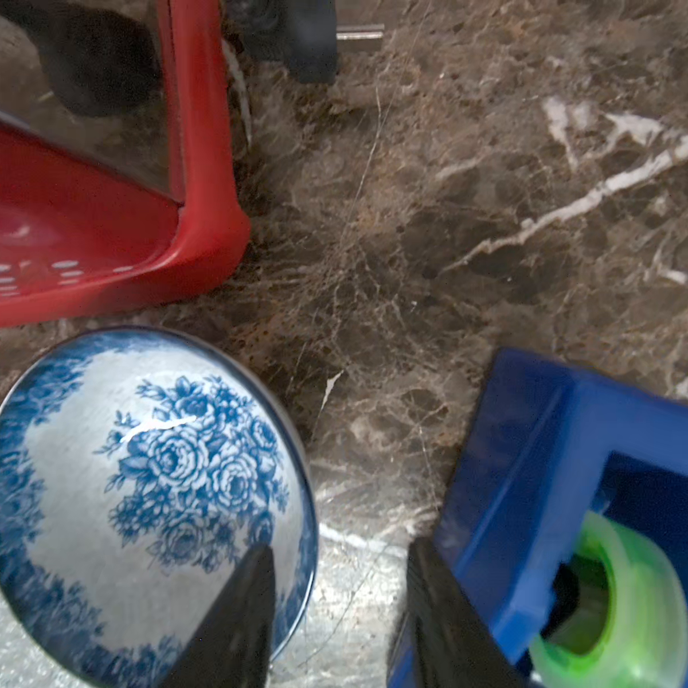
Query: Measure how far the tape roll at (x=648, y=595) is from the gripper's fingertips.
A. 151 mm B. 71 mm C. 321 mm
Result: B
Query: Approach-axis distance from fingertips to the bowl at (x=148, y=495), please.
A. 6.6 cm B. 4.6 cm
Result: B
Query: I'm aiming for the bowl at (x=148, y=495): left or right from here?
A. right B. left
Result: B
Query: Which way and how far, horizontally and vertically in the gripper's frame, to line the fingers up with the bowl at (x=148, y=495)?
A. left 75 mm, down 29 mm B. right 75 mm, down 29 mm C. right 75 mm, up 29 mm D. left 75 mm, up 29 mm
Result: A
